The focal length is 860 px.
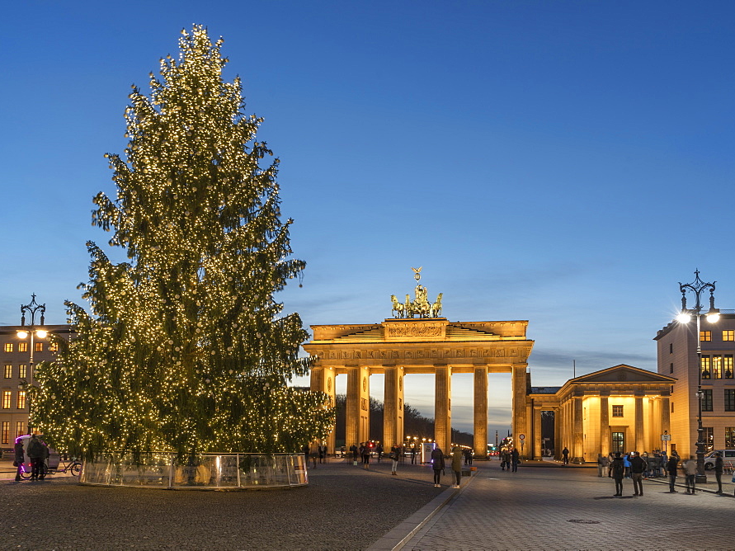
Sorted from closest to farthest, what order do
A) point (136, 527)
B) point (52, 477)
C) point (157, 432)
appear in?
1. point (136, 527)
2. point (157, 432)
3. point (52, 477)

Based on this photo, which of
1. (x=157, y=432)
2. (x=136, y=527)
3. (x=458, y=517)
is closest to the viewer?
(x=136, y=527)

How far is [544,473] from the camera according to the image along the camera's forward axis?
58.8m

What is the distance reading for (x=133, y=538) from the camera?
15.7 m

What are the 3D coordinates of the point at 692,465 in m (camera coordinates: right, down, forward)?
(13.67, 8.00, 35.82)

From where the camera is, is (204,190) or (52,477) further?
(52,477)

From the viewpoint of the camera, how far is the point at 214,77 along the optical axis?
30.9m

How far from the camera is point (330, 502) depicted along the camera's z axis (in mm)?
25443

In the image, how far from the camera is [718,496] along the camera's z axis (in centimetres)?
3589

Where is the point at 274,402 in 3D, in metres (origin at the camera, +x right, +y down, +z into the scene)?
(-3.17, 4.30, 29.16)

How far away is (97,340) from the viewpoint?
28.4m

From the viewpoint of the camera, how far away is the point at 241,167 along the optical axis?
30.7 meters

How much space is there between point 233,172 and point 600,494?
64.7ft

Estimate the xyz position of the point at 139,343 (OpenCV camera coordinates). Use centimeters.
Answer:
(-744, 222, 2812)

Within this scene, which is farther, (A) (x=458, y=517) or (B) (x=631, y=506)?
(B) (x=631, y=506)

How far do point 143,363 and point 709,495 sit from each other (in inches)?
958

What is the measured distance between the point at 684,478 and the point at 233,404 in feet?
113

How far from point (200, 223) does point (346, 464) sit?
4260cm

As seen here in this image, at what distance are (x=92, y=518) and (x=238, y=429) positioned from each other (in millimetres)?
9613

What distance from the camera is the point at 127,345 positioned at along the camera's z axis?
28065 mm

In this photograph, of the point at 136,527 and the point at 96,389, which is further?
the point at 96,389

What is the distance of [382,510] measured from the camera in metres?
23.4

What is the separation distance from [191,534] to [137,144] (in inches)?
701
